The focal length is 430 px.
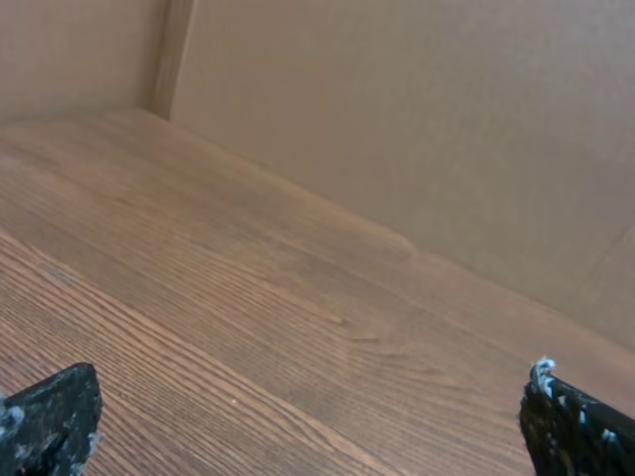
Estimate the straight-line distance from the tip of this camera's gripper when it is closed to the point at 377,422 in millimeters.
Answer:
251

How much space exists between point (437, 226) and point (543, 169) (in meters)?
0.152

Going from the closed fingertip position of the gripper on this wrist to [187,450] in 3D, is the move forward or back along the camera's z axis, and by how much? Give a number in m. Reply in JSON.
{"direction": "forward", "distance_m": 0.159}

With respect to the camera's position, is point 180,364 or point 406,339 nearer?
point 180,364

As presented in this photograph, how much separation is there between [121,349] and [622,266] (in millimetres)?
581

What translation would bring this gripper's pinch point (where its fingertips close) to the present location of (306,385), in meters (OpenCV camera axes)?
(-0.008, 0.079, 0.233)

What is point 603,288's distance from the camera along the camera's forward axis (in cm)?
55.9

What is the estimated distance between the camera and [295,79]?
0.617 meters

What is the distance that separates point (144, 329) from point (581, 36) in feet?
1.788

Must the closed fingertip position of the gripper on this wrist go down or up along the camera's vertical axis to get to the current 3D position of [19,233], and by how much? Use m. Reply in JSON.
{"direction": "up", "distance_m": 0.038}

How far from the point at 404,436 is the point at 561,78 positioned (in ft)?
1.451

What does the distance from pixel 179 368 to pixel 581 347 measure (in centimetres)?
47.6

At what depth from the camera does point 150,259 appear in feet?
1.295

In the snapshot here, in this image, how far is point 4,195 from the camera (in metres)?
0.405

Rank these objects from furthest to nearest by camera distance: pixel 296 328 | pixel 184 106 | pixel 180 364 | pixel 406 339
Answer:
1. pixel 184 106
2. pixel 406 339
3. pixel 296 328
4. pixel 180 364

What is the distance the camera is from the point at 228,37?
2.079 ft

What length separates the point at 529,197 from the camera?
556mm

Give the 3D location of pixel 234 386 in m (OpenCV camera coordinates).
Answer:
(-0.059, 0.106, 0.305)

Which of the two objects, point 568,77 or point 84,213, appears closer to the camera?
point 84,213

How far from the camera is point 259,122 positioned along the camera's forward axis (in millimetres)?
659

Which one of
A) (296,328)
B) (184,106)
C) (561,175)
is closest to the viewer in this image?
(296,328)

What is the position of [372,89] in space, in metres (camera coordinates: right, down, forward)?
(0.074, -0.202, 0.583)

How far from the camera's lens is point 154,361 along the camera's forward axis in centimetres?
30.1

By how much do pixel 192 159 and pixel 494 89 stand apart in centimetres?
41.4

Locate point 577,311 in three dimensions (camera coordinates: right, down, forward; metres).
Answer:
(0.354, 0.100, 0.580)

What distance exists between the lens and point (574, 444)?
0.254 ft

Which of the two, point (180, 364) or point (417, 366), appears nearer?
point (180, 364)
